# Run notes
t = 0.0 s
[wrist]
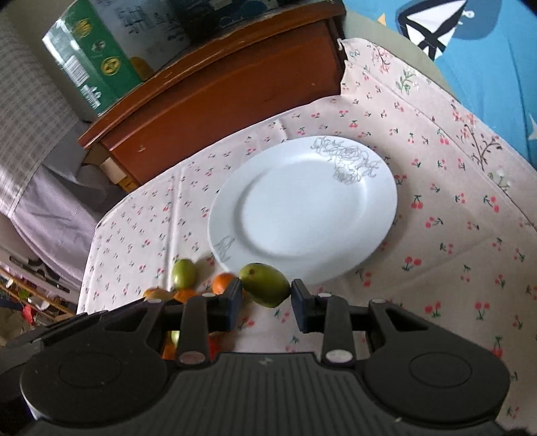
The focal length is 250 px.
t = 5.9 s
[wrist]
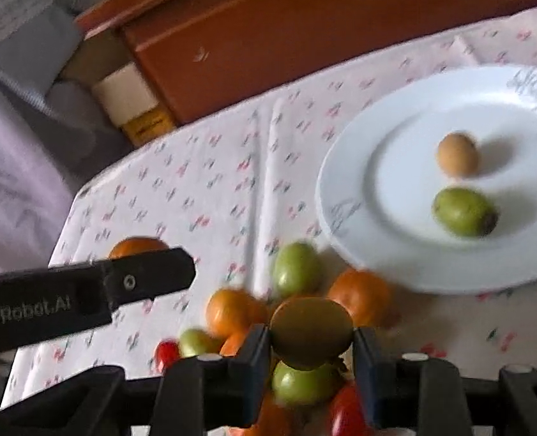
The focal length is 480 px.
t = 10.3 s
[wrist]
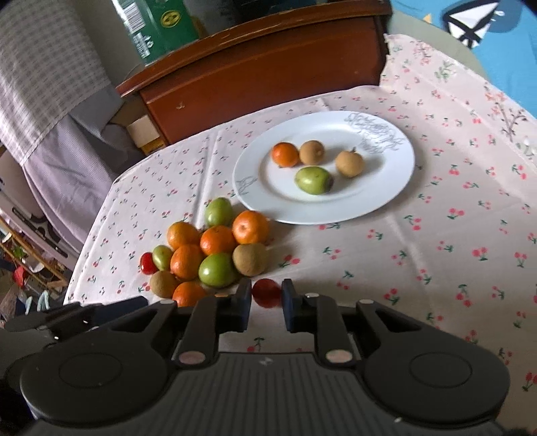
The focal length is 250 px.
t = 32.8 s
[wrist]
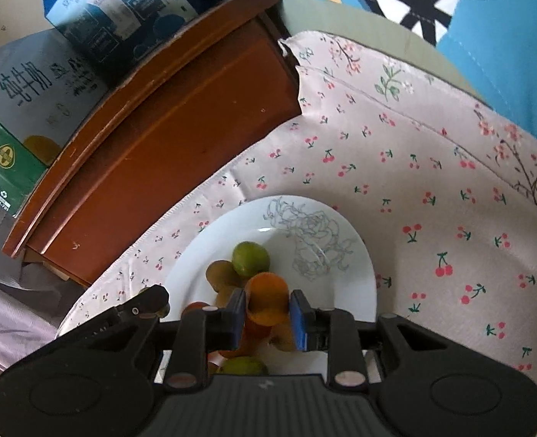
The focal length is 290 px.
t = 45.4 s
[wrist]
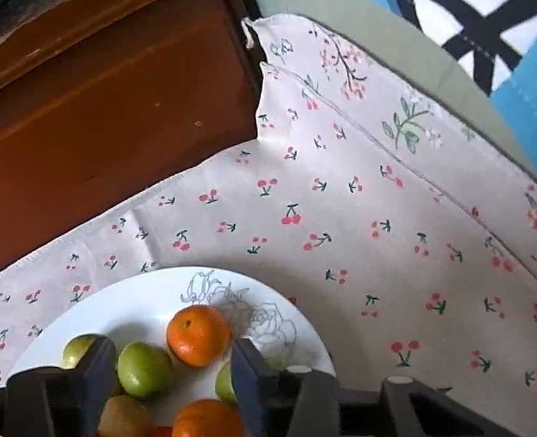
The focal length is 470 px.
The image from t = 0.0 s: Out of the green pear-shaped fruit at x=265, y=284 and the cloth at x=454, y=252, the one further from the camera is the cloth.
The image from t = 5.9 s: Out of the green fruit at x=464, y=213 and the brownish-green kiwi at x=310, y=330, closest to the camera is the brownish-green kiwi.
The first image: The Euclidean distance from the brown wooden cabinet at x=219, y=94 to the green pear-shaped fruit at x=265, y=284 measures 0.33 metres.
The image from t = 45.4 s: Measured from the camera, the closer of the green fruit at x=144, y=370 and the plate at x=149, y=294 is the green fruit.
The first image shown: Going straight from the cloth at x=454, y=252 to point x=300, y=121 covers 0.28 metres.
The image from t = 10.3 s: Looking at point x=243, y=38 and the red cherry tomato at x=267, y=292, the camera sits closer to the red cherry tomato at x=267, y=292.
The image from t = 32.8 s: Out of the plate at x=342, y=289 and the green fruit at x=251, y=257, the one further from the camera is the green fruit.
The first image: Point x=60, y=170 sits 0.46 metres from the camera.
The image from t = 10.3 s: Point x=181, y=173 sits 0.37 metres from the camera.
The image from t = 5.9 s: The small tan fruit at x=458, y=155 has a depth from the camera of 0.27 metres.
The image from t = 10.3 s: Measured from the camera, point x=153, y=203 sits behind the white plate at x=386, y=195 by 0.14 metres.
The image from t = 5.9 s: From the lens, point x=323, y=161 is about 0.36 metres away.
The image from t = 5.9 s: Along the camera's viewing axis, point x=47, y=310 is 0.11 metres out.
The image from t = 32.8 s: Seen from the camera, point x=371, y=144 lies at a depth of 0.25 metres.
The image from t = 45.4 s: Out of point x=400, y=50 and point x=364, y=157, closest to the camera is point x=400, y=50.
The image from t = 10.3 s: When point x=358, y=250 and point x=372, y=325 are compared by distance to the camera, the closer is point x=372, y=325.
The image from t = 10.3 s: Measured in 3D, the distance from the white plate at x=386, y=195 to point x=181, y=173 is 0.30 metres.
